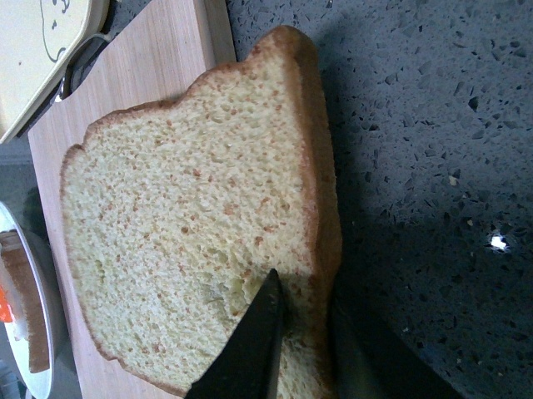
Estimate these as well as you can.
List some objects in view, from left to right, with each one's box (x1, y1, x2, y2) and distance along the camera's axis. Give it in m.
1. white bowl: [0, 202, 67, 399], 0.278 m
2. wooden cutting board: [29, 0, 235, 399], 0.128 m

